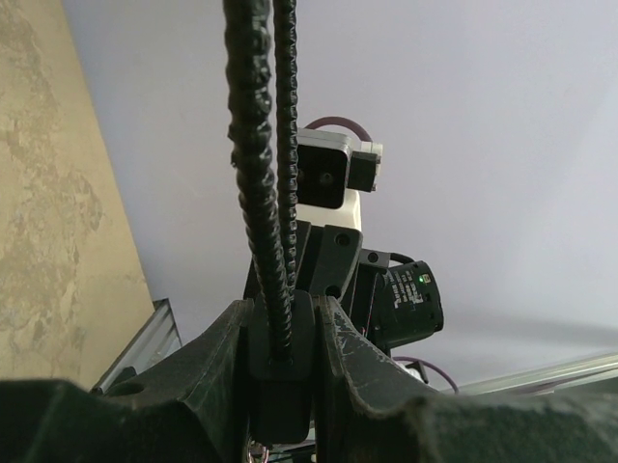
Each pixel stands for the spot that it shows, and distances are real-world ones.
What is the Euclidean distance between the point at (27, 344) and the point at (109, 260)?
In the real scene, the point at (27, 344) and the point at (109, 260) are separated by 7.9 inches, point to point.

Could you check if the point at (325, 270) is closer to the camera than 3.6 inches? Yes or no?
no

In this picture, how far from the camera is the point at (161, 261)?
By my estimate, the point at (161, 261) is 28.2 inches from the camera.

What depth would a depth sensor at the camera report for the point at (191, 47)?
From the lens, the point at (191, 47) is about 25.2 inches away.

Which one's nearer, the point at (421, 265) or the point at (27, 344)?
Between the point at (421, 265) and the point at (27, 344), the one that comes first in depth is the point at (421, 265).

